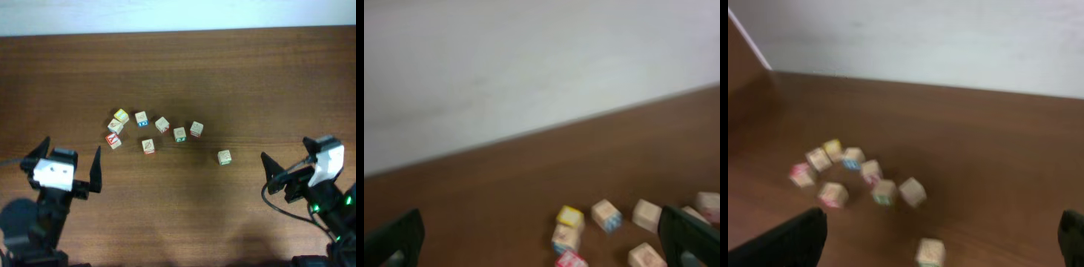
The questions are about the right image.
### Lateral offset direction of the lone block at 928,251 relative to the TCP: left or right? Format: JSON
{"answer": "left"}

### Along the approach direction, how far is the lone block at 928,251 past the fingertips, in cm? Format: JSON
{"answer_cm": 16.0}

